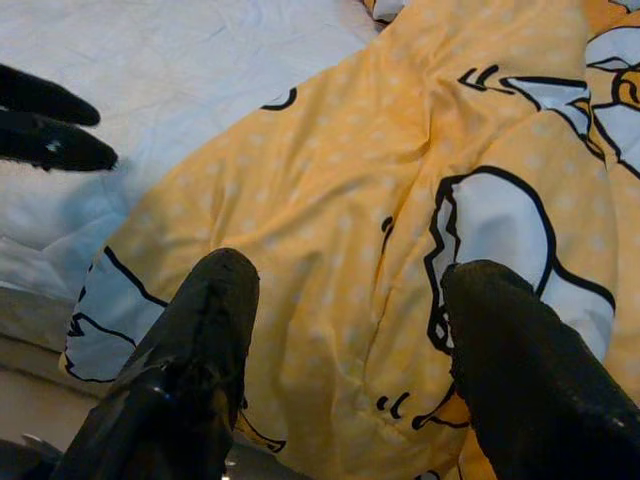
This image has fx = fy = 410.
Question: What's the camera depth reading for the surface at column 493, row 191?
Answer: about 251 mm

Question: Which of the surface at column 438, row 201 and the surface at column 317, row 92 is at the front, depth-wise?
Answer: the surface at column 438, row 201

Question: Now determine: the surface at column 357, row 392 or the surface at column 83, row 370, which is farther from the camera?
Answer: the surface at column 83, row 370

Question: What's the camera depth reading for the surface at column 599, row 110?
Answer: about 340 mm

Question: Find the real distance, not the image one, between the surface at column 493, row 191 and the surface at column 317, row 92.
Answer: about 183 mm

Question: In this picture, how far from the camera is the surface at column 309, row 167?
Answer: about 311 mm

